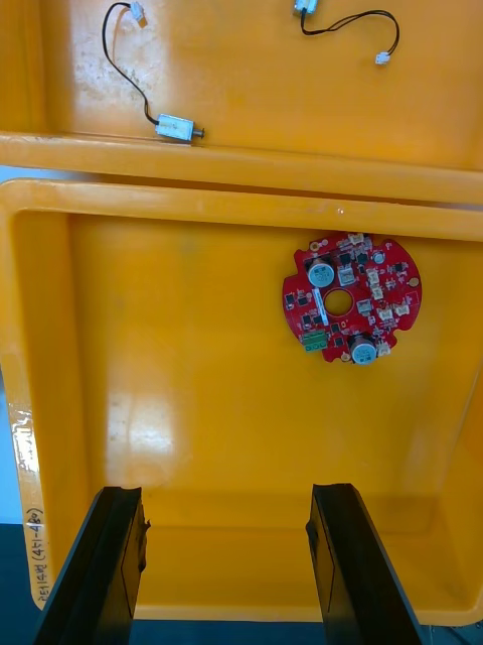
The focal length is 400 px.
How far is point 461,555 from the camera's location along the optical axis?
314 millimetres

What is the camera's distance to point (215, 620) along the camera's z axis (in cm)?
29.1

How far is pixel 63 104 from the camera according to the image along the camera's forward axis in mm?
231

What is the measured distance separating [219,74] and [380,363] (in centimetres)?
22.2

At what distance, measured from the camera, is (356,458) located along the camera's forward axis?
0.323m

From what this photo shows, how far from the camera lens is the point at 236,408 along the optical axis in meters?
0.304

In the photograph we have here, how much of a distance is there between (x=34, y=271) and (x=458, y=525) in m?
0.368

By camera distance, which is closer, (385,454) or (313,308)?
(313,308)

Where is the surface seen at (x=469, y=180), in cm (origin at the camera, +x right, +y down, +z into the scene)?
(11.5, -6.4, 19.0)

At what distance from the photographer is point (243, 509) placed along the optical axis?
1.108 feet

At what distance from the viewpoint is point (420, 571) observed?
32.2 cm

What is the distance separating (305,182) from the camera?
189 millimetres

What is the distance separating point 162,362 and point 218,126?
0.535 ft

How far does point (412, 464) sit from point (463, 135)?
0.822 ft

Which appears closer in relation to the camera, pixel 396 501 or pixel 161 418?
pixel 161 418

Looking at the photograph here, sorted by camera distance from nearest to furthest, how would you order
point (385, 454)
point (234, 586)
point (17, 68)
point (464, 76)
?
1. point (17, 68)
2. point (464, 76)
3. point (234, 586)
4. point (385, 454)

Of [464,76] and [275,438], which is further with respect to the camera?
[275,438]

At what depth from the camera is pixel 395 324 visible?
0.884 ft

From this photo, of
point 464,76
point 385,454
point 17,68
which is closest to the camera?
point 17,68

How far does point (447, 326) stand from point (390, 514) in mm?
178

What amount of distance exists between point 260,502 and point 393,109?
31.0 cm

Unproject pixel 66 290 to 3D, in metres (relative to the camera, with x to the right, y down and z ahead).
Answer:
(-0.108, -0.014, 0.259)

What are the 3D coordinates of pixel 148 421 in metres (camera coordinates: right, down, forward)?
(-0.065, 0.084, 0.307)
